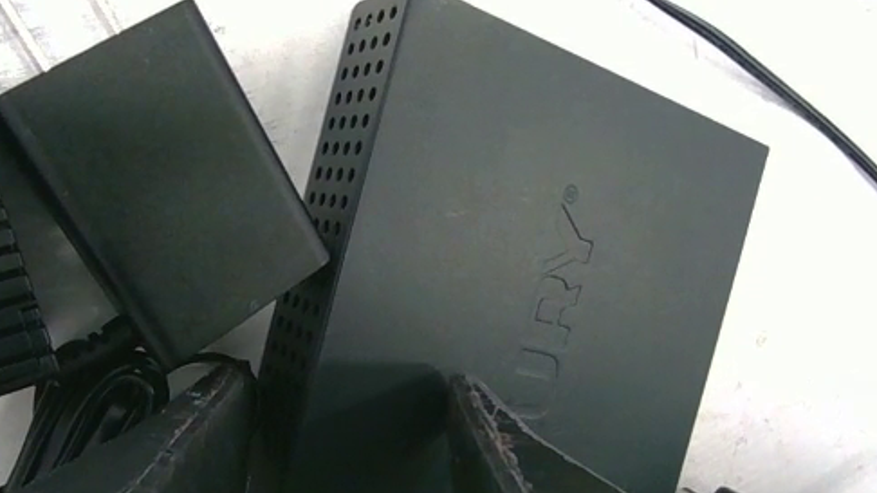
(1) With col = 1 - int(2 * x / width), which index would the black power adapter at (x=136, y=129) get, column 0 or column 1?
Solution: Column 1.
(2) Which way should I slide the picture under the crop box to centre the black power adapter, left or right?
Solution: Right.
